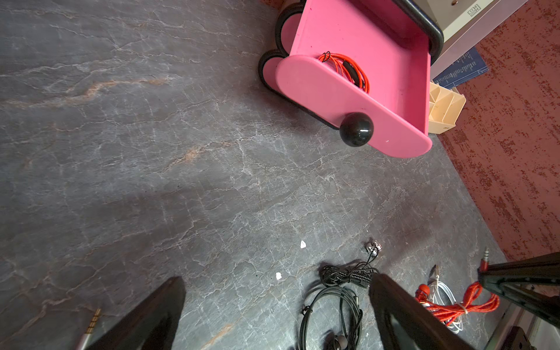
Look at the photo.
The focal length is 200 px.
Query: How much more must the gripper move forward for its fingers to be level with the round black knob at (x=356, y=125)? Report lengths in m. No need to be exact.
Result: 0.11 m.
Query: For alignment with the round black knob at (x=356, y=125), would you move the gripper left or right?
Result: Right.
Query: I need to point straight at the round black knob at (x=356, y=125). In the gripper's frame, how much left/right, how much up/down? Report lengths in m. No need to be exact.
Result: Right 0.07 m, up 0.04 m.
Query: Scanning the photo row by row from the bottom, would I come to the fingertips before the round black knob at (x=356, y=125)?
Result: Yes.
